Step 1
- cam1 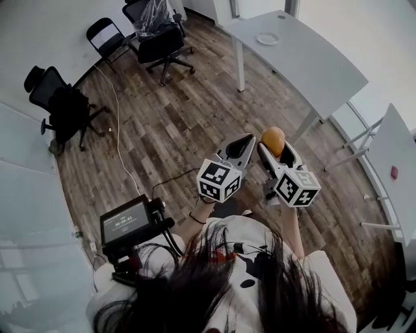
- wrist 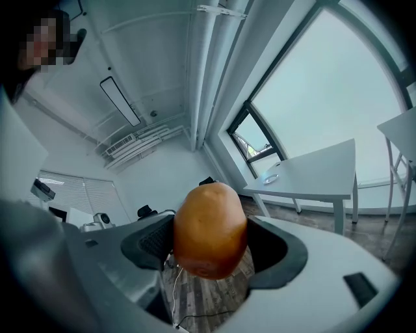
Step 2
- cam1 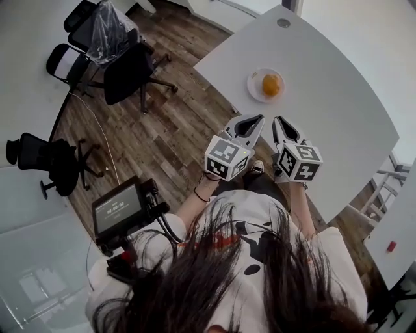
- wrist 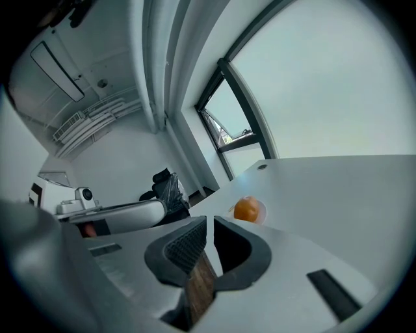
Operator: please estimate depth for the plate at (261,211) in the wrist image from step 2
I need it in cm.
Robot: Roughly 27 cm.
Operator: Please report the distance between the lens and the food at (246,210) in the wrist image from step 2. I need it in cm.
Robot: Roughly 24 cm.
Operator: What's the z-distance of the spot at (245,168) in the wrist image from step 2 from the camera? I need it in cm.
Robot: Roughly 143 cm.
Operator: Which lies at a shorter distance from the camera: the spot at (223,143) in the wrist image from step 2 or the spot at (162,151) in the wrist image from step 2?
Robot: The spot at (223,143) in the wrist image from step 2.
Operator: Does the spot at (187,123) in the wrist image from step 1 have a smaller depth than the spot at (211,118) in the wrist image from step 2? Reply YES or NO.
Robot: NO.
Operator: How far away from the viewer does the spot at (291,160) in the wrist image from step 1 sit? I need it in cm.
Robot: Roughly 86 cm.
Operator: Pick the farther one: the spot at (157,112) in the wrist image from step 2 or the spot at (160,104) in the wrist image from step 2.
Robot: The spot at (157,112) in the wrist image from step 2.
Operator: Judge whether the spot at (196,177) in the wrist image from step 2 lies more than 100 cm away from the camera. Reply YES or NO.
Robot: YES.
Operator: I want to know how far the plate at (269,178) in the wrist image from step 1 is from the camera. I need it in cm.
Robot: Roughly 82 cm.
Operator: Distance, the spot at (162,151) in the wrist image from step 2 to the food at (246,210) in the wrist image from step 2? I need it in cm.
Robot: Roughly 250 cm.
